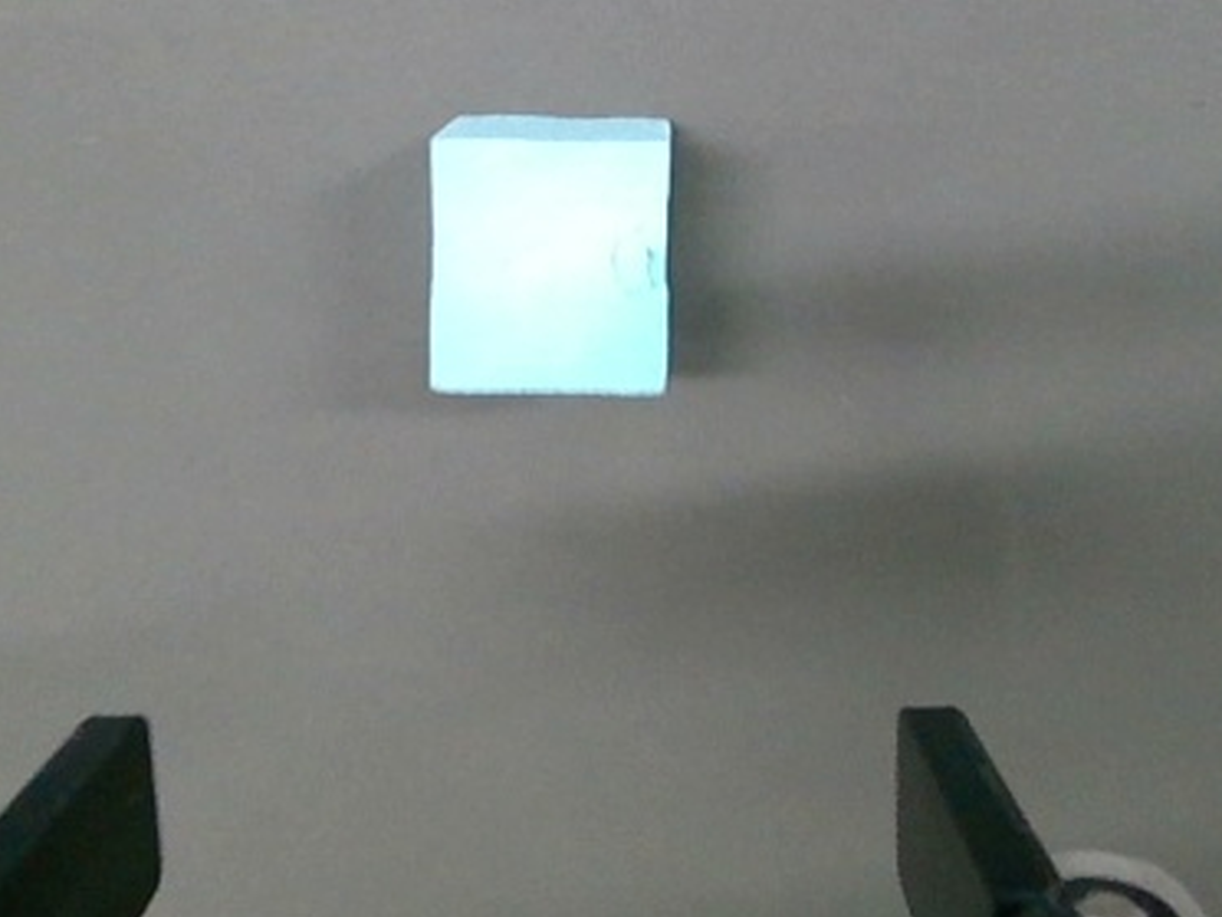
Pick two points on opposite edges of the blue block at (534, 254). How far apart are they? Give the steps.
True size ≈ 5.4 cm
Edge pixels: (435, 254), (665, 254)
Size in the image = 665 - 435 = 230 px
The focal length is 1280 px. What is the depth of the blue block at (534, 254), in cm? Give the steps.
Distance from the camera = focal length * true size / size in the image = 1280 * 5.4 / 230 = 30.1 cm
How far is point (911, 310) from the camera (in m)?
0.366
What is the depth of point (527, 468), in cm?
37.9
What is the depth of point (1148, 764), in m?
0.395
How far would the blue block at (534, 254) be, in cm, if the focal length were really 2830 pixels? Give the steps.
Distance from the camera = focal length * true size / size in the image = 2830 * 5.4 / 230 = 66.4 cm
